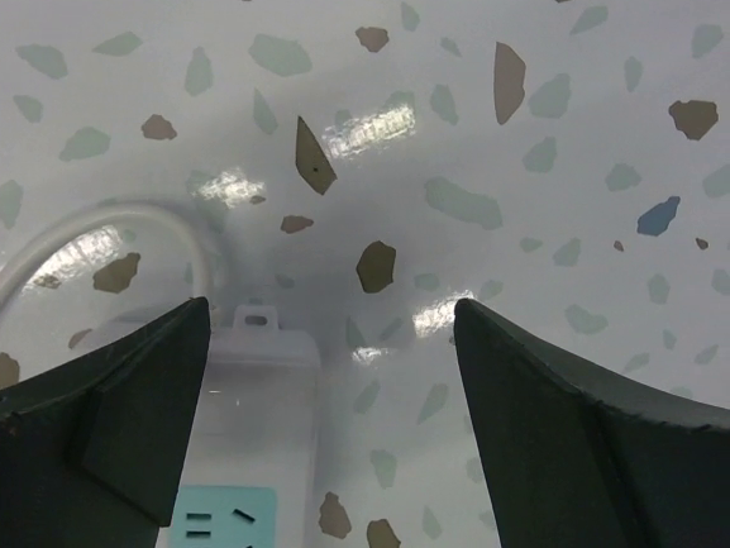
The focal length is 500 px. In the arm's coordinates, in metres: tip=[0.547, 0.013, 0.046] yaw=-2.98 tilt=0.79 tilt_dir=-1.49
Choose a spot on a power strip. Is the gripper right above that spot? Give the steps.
Power strip: pixel (247, 475)
Where the gripper would land: (324, 293)
Error right in the image: about -0.027 m
Error up in the image: about -0.053 m
Image right, in the arm's axes = (cos(yaw), sin(yaw)) = (cos(-2.98), sin(-2.98)) = (-0.987, -0.161)
Image up, in the arm's axes = (-sin(yaw), cos(yaw)) = (0.161, -0.987)
Move = error right * image right + error up * image up = -0.027 * (-0.987, -0.161) + (-0.053) * (0.161, -0.987) = (0.018, 0.057) m
Target = tip + move = (0.547, 0.013) + (0.018, 0.057) = (0.565, 0.070) m
Length of the move = sqrt(0.018^2 + 0.057^2) = 0.060 m
Lined up (within 0.02 m)? 0.060 >= 0.02, so no
